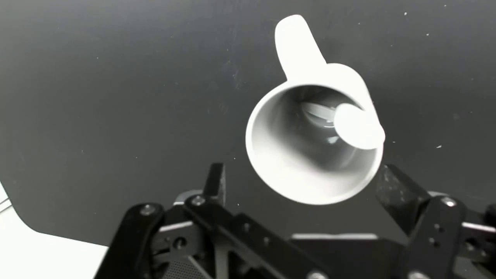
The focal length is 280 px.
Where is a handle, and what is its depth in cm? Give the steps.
Pixel: (302, 59)
Edge pixels: (278, 55), (313, 38)
Span in pixels = √((313 - 278)² + (55 - 38)²) = 39 px
Physical span ≈ 2.8 cm
Depth = focal length · physical span / span in pixels = 280 · 2.8 / 39 = 20.1 cm
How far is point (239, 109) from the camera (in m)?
0.333
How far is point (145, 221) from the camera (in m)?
0.101
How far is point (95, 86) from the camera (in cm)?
40.0
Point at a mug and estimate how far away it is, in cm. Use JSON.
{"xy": [316, 136], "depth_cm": 29.4}
